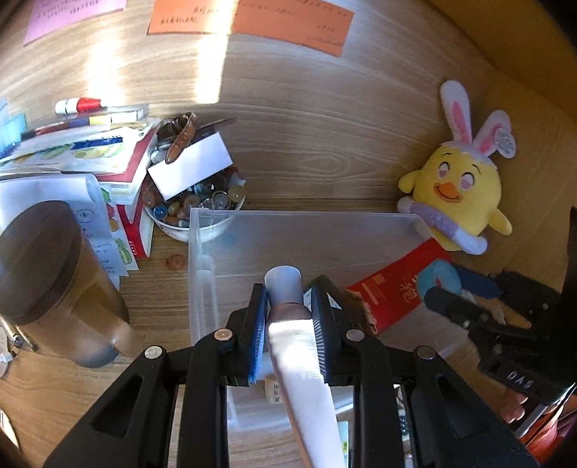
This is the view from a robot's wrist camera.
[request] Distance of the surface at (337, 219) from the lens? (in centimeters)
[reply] Roughly 21.9 centimeters.
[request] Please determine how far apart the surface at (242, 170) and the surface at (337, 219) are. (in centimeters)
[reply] Roughly 14.2 centimeters.
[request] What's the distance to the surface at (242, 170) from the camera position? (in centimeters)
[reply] Roughly 28.6 centimeters.
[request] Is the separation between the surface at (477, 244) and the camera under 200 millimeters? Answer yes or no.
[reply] No.
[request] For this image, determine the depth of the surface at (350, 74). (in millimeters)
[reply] Roughly 225 millimeters.
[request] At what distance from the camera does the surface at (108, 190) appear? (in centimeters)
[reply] Roughly 13.4 centimeters.
